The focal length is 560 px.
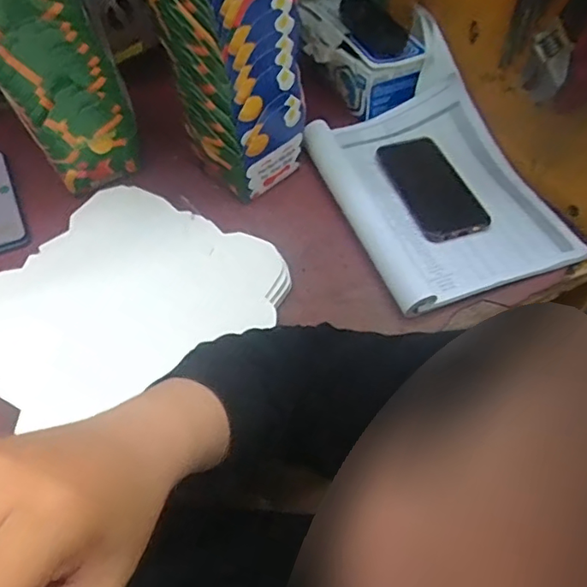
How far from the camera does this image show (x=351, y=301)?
58.2 centimetres

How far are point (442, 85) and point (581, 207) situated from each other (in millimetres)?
227

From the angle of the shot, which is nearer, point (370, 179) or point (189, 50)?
point (189, 50)

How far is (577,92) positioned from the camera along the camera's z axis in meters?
0.524

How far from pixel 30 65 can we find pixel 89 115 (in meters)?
0.083

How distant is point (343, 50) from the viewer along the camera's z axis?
2.347 ft

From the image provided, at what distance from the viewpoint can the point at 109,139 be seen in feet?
2.046

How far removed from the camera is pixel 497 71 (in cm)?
63.1

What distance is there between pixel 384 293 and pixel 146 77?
48.7 centimetres

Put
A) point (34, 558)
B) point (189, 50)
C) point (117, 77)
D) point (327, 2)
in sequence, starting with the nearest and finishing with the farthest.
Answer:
1. point (34, 558)
2. point (189, 50)
3. point (117, 77)
4. point (327, 2)

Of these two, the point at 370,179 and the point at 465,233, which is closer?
the point at 465,233

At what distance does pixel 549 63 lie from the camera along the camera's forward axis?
52.5cm

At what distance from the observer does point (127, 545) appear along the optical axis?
21.7 centimetres

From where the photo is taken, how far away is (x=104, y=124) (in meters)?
0.604

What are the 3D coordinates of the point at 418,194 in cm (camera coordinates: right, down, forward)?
(14.2, -11.3, 63.6)

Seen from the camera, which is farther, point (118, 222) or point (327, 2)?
point (327, 2)

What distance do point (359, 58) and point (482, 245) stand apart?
0.950ft

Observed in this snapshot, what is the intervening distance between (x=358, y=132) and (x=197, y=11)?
28.7 cm

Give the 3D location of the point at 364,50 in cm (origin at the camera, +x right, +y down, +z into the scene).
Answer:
(8.8, -29.9, 68.6)

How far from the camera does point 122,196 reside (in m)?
0.630

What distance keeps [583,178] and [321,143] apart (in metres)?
0.295

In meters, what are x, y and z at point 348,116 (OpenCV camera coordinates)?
(0.075, -0.241, 0.760)

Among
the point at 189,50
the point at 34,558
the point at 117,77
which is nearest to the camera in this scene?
the point at 34,558
